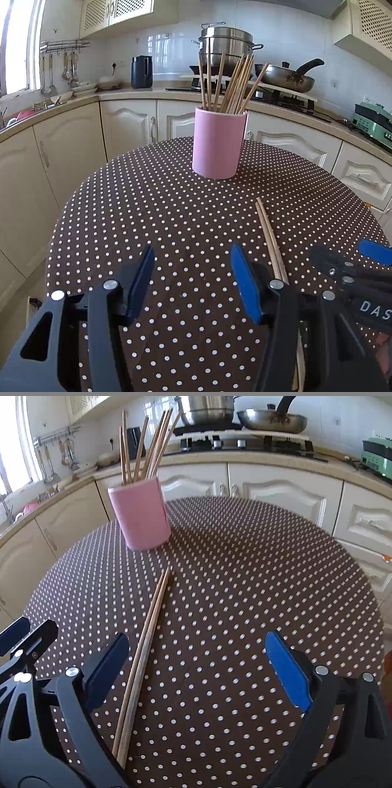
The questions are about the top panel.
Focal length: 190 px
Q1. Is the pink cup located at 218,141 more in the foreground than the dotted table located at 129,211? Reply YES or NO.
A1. NO.

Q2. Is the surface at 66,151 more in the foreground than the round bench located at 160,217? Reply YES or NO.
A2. NO.

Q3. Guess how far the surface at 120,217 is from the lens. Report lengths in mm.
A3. 222 mm.

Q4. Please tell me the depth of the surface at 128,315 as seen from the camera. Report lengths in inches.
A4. 2.4 in.

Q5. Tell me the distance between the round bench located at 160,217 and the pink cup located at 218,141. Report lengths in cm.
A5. 14.1 cm.

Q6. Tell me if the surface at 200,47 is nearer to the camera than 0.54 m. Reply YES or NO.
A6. NO.

